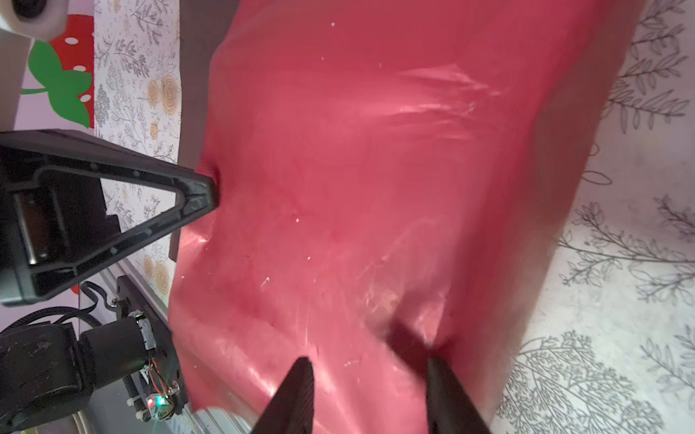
What is the distance between the camera and pixel (334,139)? Give it in cm. Just the number.
=> 11.1
distance from camera to the crimson paper at pixel (364,128)? Give it in cm. Just the number.
=> 10.2
Tell me how far into the scene pixel (524,388) sits, measured from the camera. Give it in cm. Just the number.
=> 16.1
Not the pixel distance, the real one: how far is pixel (606,111) from the crimson paper at pixel (364,128)? Give it in cm. Just the number.
=> 9.9
How far is it from pixel (524,388) over to pixel (360,138)? Give it in cm. Just the number.
=> 14.0
Which is at less depth: pixel (360,138) or pixel (84,21)?
=> pixel (360,138)
Report the depth value at pixel (100,357). Give it in cm. Just the number.
=> 40.3
Checking: how far is pixel (372,320) from my camera right now? Give it in cm. Just the number.
=> 11.9
